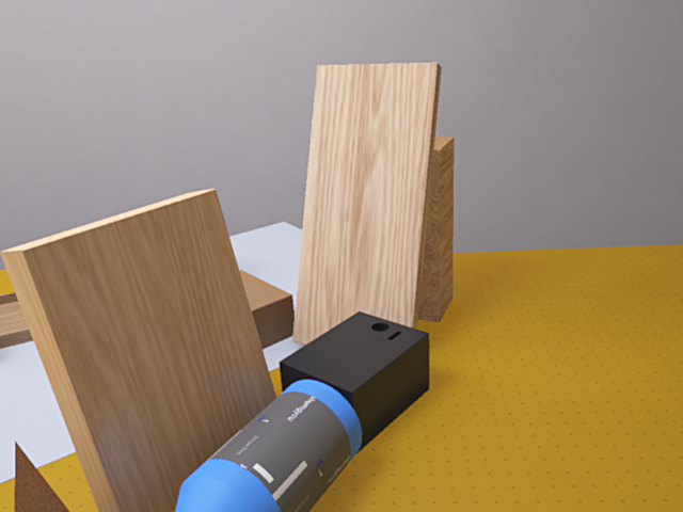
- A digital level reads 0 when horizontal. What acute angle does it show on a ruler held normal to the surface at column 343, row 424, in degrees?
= 31
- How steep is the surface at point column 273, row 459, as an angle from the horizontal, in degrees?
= 30
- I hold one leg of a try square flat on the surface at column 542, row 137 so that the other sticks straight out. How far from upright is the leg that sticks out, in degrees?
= 90
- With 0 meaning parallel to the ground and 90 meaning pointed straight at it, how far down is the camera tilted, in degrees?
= 22
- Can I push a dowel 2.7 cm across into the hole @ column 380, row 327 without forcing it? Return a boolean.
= False
